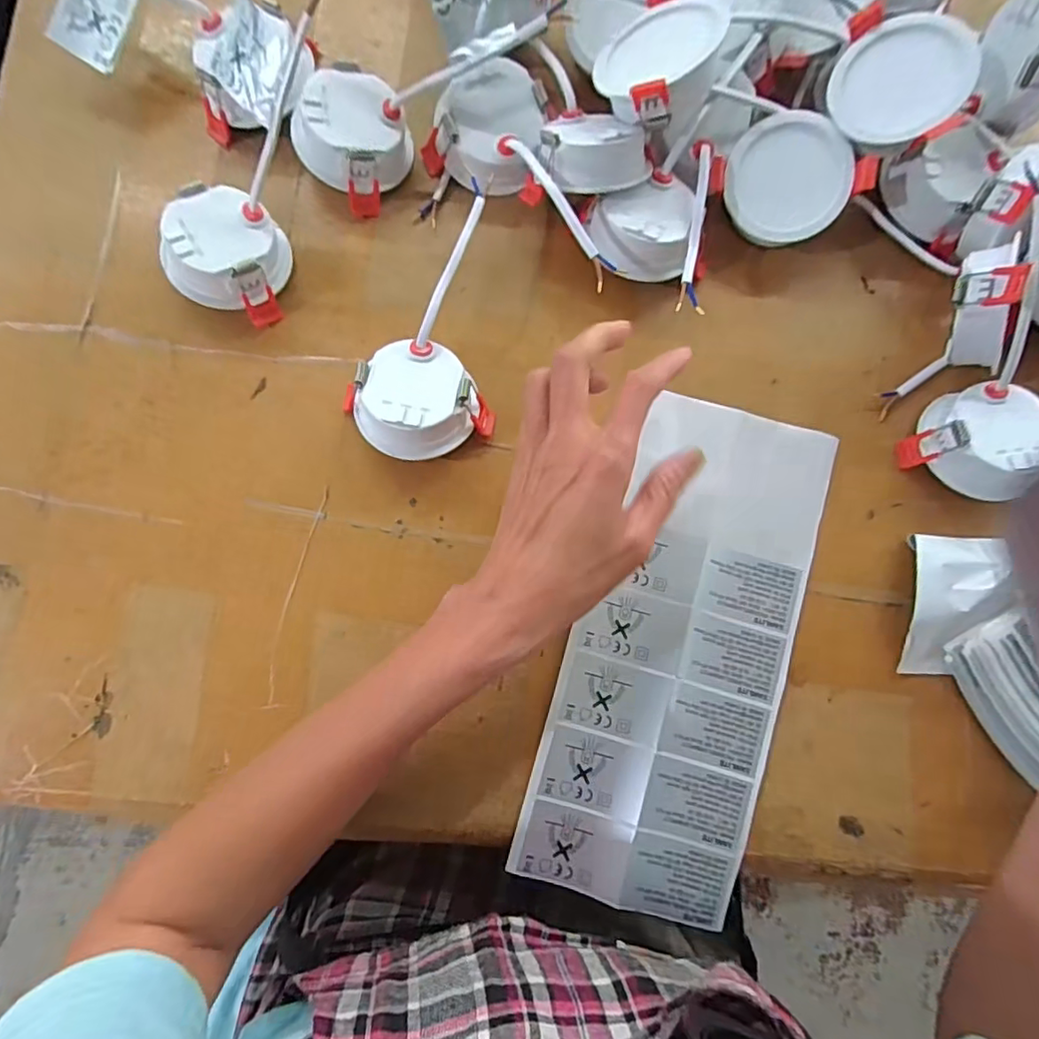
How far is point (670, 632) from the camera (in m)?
0.334
